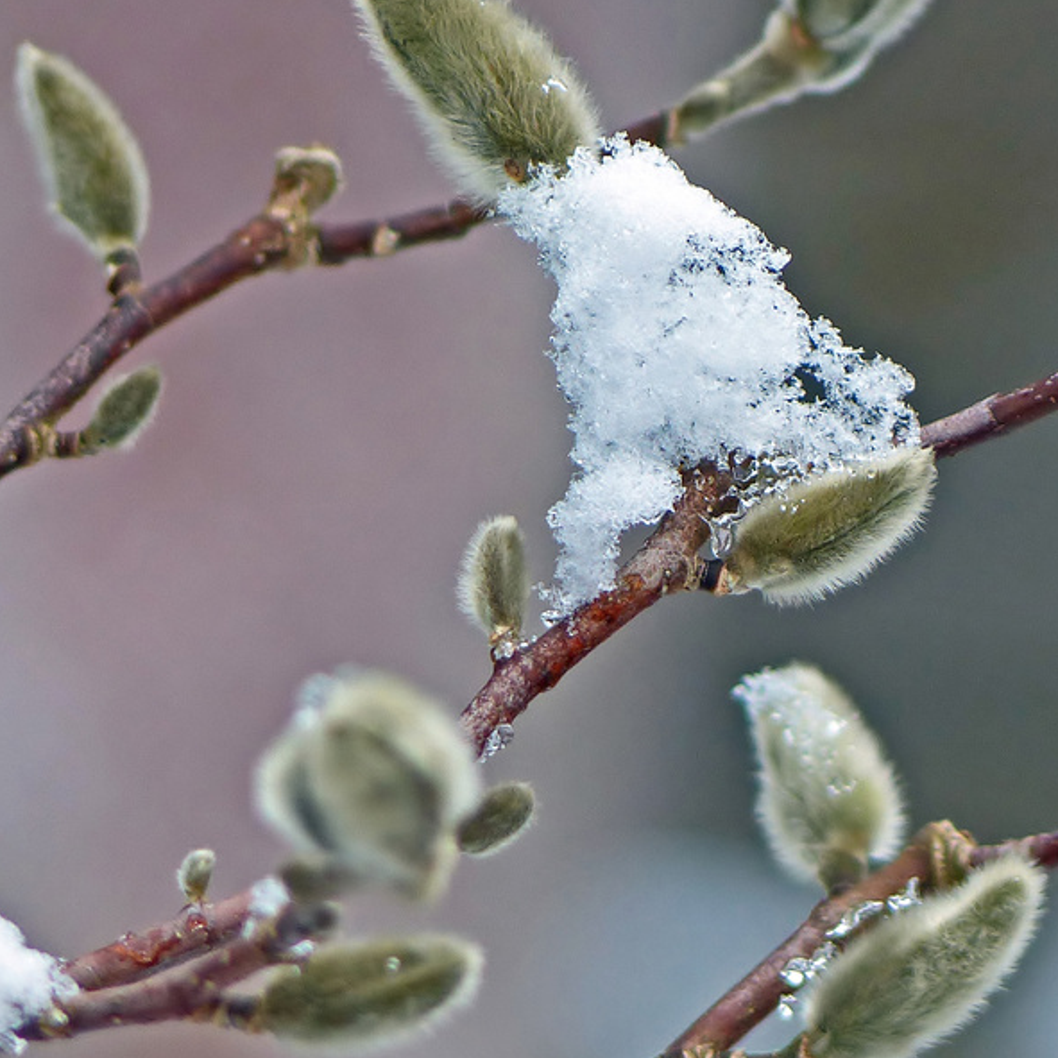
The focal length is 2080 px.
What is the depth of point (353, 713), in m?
0.110
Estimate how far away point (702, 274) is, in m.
0.161
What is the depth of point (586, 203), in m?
0.157
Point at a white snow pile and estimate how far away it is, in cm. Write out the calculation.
Position in the image: (679, 351)
Edge pixels: (570, 162), (772, 471)
Apparent span = sqrt((772 - 570)^2 + (471 - 162)^2) = 369 px
True span ≈ 2.8 cm
Distance from the camera = focal length * true span / apparent span = 2080 * 2.8 / 369 = 15.8 cm
